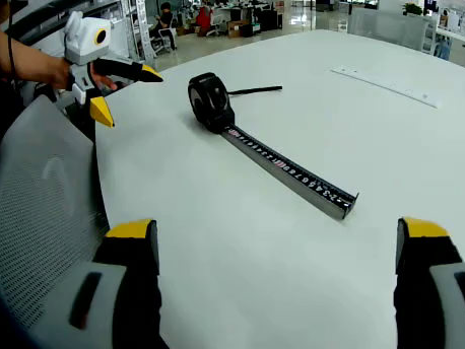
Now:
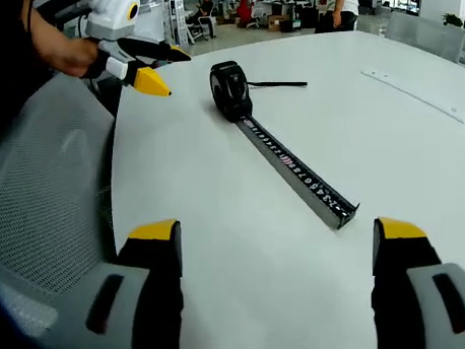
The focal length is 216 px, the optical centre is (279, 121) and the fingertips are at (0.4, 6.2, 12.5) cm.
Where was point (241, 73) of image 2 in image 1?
[221, 84]
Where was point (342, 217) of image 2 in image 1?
[345, 208]
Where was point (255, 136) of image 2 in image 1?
[243, 144]
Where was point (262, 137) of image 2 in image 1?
[251, 145]
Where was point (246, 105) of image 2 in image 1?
[228, 115]
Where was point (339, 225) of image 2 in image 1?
[343, 216]
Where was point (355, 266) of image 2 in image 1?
[360, 254]
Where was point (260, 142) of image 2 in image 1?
[249, 150]
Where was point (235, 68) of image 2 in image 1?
[214, 80]
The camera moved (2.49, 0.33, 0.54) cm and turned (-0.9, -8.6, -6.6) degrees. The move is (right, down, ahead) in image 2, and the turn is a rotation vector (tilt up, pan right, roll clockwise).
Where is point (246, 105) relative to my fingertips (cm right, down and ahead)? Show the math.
In image 1: (228, 115)
Lens distortion: small
Without the rotation = (228, 115) rotated by (0.9, 8.6, 6.6) degrees = (262, 108)
Shift in x = 262 - 246 = 16 px
Pixels from centre = 262 - 279 = -17 px
Depth = (focal length × move right - pixels from centre × move ahead) / shift = (216 × 2.49 - (-17) × 0.54) / 16 = (537.84 - (-9.18)) / 16 = 547.02 / 16 = 34.2 cm
Right of the camera ≈ -5.4 cm
Down from the camera ≈ -2.6 cm
Offset = (right, down, depth) - fingertips = (-5.4, -2.6, 34.2) - (0.4, 6.2, 12.5) = (-5.8, -8.8, 21.7) cm
Between the fingers? no
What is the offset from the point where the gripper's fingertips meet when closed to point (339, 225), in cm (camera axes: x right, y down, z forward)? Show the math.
In image 1: (343, 216)
Lens distortion: significant, but it mostly cancels in the depth
Without the rotation = (343, 216) rotated by (0.9, 8.6, 6.6) degrees = (367, 226)
Shift in x = 367 - 339 = 28 px
Pixels from centre = 367 - 279 = 88 px
Depth = (focal length × move right - pixels from centre × move ahead) / shift = (216 × 2.49 - 88 × 0.54) / 28 = (537.84 - 47.52) / 28 = 490.32 / 28 = 17.5 cm
Right of the camera ≈ 5.5 cm
Down from the camera ≈ 9.6 cm
Offset = (right, down, depth) - fingertips = (5.5, 9.6, 17.5) - (0.4, 6.2, 12.5) = (5.1, 3.4, 5.0) cm
Between the fingers? no
